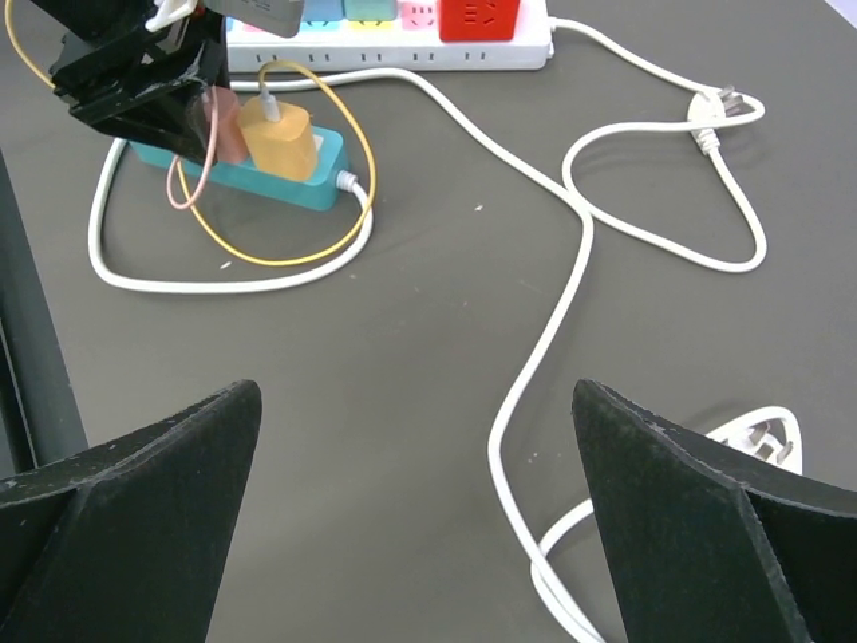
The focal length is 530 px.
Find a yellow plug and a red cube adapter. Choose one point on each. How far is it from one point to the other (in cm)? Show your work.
Yellow plug: at (281, 146), depth: about 32.6 cm
Red cube adapter: at (496, 26), depth: about 39.7 cm
Difference in the image plane: about 18.5 cm
Depth difference = 39.7 - 32.6 = 7.1 cm
Straight-line distance = sqrt(difference in the image plane^2 + depth difference^2) = sqrt(18.5^2 + 7.1^2) = 19.8 cm
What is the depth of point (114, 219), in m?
0.379
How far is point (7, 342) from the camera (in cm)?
35.5
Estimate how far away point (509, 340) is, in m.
0.351
